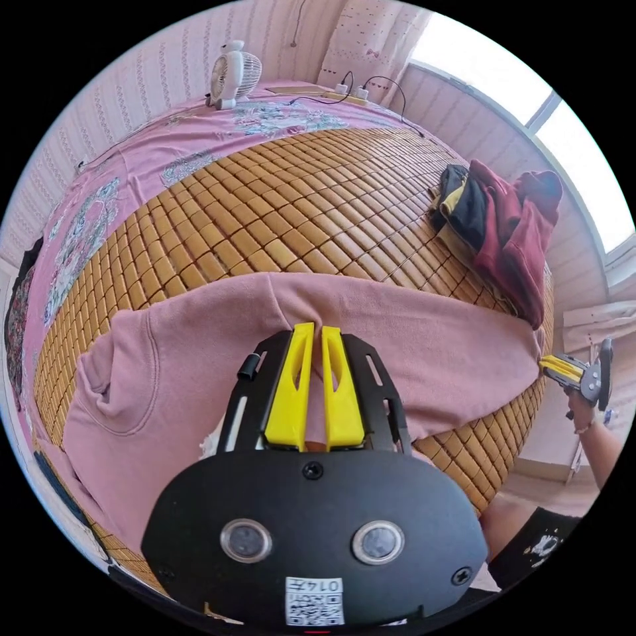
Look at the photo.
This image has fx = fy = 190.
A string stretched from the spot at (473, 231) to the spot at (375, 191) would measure 9 inches.
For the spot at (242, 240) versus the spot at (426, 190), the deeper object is the spot at (426, 190).
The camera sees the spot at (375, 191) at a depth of 13 inches.
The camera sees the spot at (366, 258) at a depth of 11 inches.
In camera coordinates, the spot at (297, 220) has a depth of 11 inches.
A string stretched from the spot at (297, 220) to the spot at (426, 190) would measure 15 inches.
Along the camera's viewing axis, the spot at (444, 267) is 12 inches out.
